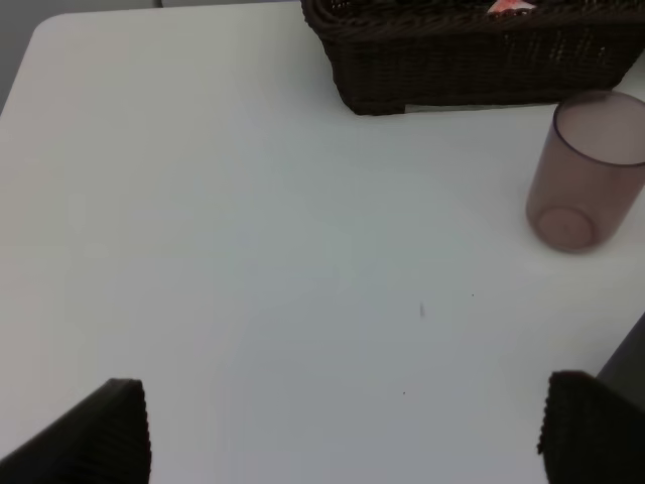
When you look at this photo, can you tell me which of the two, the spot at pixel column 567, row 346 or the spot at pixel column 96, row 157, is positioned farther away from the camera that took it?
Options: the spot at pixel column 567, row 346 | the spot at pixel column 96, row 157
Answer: the spot at pixel column 96, row 157
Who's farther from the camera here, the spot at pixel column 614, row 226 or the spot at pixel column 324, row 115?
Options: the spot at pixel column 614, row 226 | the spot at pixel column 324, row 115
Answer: the spot at pixel column 324, row 115
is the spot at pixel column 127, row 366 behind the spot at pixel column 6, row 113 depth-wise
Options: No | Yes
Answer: No
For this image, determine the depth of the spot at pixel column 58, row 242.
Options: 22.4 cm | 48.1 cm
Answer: 48.1 cm
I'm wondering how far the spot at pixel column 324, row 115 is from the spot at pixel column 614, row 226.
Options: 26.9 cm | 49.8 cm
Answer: 26.9 cm
